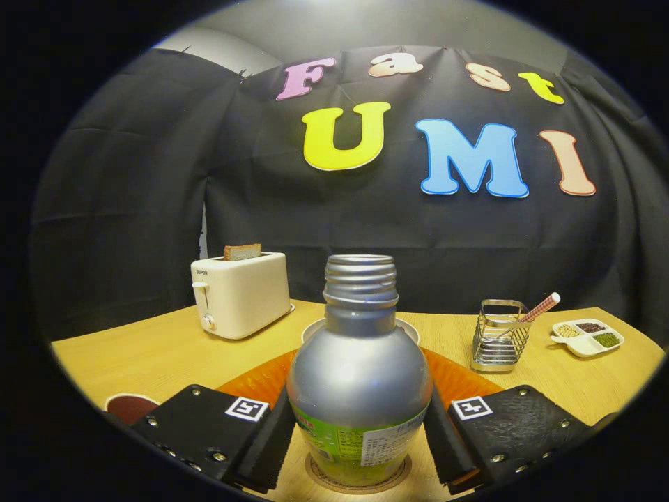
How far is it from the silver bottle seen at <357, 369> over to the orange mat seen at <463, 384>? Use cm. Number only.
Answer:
5.7
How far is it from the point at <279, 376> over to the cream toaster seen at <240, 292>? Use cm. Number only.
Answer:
31.4
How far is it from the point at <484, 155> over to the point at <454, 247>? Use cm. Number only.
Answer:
33.1
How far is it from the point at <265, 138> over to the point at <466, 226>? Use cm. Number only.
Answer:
79.2
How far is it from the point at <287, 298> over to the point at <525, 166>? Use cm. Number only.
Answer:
78.0
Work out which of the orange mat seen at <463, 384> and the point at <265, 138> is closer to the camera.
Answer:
orange mat seen at <463, 384>
